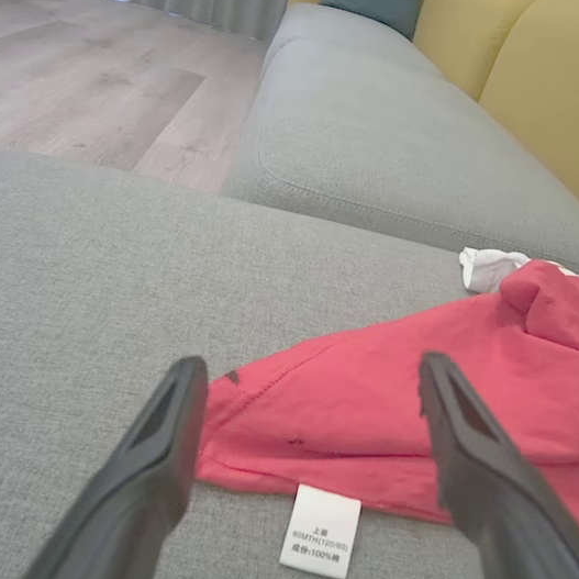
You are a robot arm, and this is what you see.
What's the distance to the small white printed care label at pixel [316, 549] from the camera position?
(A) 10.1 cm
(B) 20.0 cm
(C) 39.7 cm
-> (B)
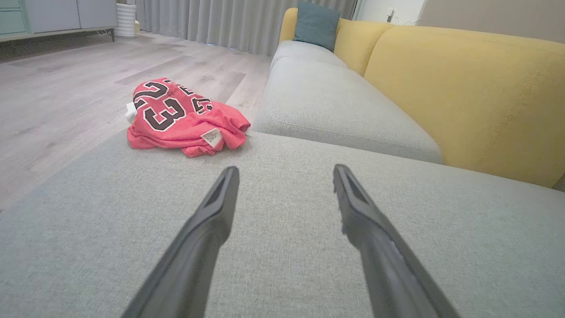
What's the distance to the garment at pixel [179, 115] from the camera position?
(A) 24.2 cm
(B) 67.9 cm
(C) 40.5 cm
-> (C)
